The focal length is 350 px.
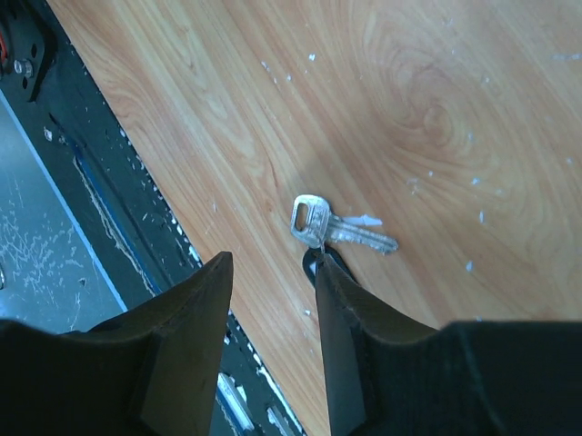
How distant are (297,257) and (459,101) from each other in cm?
10.6

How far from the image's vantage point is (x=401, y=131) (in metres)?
0.14

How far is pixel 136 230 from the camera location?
10.51 inches

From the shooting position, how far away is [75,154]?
0.28 m

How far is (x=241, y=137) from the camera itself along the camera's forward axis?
18.7cm

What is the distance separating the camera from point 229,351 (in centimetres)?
24.8

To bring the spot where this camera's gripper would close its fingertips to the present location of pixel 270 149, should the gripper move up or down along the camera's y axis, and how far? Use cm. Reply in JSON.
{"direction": "up", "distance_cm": 5.3}

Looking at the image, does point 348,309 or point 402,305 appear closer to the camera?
point 348,309

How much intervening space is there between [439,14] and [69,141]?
0.919 ft

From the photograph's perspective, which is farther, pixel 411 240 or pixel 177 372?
pixel 411 240

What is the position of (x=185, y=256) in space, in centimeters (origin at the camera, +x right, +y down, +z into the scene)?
(-7.2, 2.8, 24.5)

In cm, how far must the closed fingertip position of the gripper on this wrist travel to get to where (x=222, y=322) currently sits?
3.5

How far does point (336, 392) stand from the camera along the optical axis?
0.09 m

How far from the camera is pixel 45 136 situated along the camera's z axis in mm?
302

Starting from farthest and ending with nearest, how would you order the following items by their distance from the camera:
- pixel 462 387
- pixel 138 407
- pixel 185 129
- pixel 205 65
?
pixel 185 129
pixel 205 65
pixel 138 407
pixel 462 387

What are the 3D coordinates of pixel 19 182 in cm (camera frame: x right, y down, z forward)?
(-27.6, -3.4, 36.0)

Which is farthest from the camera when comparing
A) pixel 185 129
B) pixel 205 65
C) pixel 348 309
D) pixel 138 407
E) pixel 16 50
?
pixel 16 50

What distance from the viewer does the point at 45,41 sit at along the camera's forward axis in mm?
252

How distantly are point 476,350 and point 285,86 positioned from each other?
152 mm

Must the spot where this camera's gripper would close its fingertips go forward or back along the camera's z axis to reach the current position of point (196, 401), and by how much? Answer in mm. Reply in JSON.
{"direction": "back", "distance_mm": 58}

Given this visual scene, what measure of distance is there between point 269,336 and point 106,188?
0.557 feet

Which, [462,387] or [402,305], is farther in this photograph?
[402,305]

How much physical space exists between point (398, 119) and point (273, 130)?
0.06 meters

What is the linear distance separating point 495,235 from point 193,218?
0.17 m

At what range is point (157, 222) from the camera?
9.89 inches

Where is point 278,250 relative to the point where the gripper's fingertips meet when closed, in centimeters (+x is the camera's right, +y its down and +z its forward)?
(0.1, -0.1, 4.6)

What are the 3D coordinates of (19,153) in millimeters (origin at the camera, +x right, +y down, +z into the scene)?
(-263, -60, 343)
